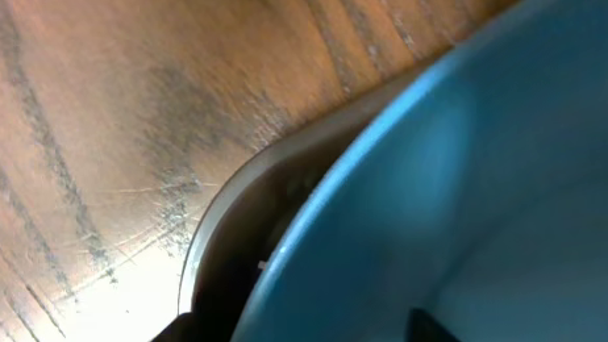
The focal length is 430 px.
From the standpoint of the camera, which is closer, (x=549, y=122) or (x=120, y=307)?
(x=549, y=122)

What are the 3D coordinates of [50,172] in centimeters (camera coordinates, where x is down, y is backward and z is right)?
(0.1, -11.1, -6.6)

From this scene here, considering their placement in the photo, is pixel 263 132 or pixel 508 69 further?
pixel 263 132

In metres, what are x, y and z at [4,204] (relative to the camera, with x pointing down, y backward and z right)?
(0.009, -0.112, -0.080)

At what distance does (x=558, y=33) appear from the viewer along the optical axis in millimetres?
87

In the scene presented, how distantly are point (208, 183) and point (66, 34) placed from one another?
51 mm

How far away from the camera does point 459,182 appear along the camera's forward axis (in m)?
0.09

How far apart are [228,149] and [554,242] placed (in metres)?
0.08

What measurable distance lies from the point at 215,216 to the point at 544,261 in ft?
0.26

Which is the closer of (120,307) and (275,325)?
(275,325)

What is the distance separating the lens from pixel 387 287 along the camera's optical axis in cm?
9.5

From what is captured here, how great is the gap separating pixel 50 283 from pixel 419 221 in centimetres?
9.9

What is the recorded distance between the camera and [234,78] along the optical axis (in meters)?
0.11

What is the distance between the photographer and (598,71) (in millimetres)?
89

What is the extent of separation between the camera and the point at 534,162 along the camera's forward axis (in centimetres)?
9.4

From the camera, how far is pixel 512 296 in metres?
0.10

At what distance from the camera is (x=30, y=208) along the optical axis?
112 millimetres

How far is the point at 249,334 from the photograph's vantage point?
0.285ft

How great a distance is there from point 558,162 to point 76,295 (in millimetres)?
126

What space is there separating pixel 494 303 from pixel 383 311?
0.03 metres

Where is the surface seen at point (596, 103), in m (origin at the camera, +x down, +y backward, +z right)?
(-0.014, -0.091, 0.062)
